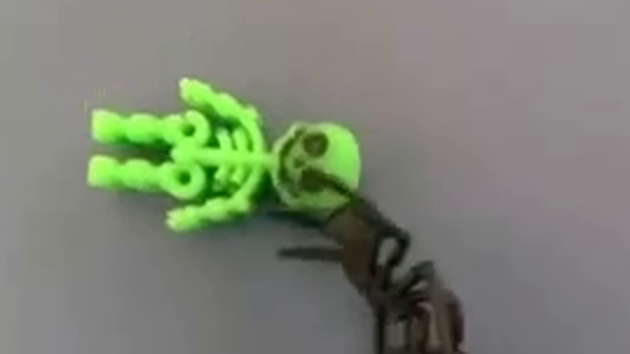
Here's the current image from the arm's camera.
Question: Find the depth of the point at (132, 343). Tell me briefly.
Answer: Maybe 11.3 cm.

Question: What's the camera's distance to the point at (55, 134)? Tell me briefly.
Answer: 11.5 cm or so.

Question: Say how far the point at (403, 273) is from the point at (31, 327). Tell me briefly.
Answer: approx 5.6 cm

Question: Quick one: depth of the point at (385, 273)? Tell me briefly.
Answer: Estimated at 10.9 cm.

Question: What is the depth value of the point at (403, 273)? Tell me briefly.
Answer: 11.1 cm.

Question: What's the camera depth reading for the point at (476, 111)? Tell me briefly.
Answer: The camera is 11.3 cm from the point at (476, 111).

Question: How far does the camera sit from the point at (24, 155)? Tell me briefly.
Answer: About 11.5 cm.

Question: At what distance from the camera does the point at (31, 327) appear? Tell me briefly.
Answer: Roughly 11.3 cm.

